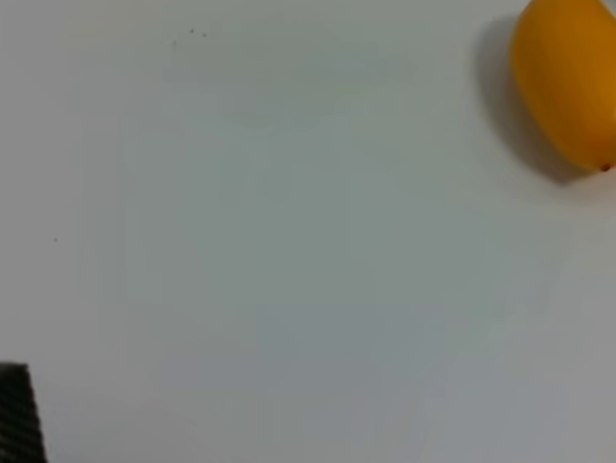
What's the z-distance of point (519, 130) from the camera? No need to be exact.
19 inches
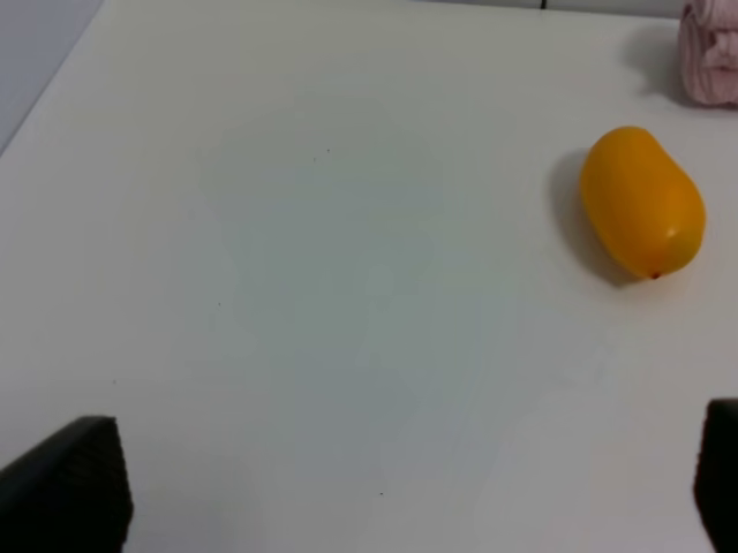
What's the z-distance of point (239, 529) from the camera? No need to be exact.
14 inches
